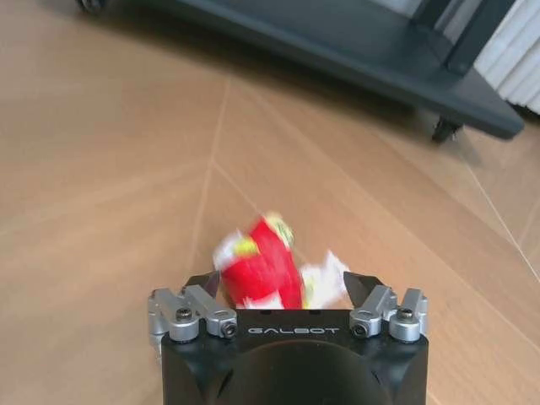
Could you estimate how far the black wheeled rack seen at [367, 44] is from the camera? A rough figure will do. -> 19 inches, roughly.
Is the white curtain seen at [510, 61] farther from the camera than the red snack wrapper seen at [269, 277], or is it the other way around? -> The white curtain is more distant.
